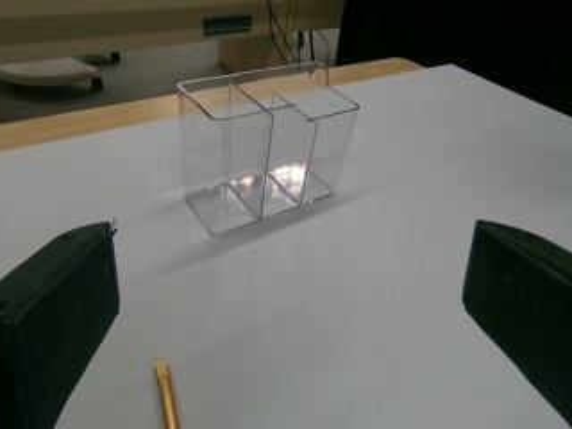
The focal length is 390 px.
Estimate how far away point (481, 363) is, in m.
0.236
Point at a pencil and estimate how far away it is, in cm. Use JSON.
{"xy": [161, 363], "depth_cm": 22.0}
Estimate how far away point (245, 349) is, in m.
0.232
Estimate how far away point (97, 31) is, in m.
1.298
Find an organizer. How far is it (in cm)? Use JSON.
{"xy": [267, 120], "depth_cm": 25.6}
